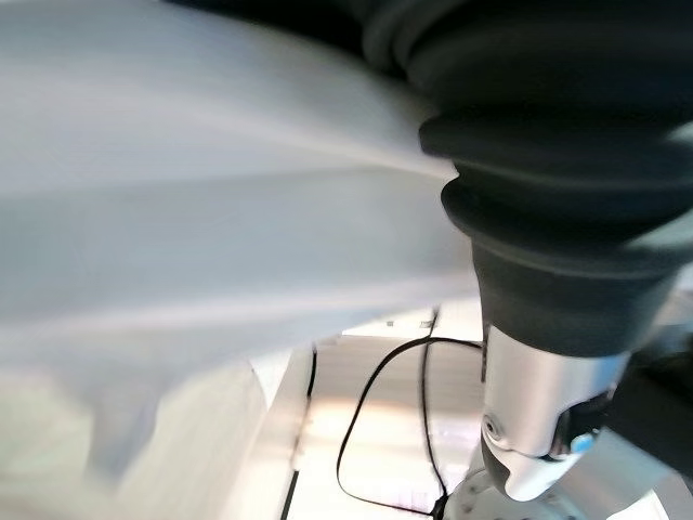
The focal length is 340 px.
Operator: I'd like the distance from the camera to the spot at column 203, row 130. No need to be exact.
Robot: 4 inches, roughly.
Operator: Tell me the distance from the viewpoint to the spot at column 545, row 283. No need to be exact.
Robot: The depth is 3 inches.
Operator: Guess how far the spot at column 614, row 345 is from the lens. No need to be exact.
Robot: About 4 inches.
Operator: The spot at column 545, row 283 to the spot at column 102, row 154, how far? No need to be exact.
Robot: I'd say 5 inches.
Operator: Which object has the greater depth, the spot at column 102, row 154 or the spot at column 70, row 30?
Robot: Farther: the spot at column 102, row 154
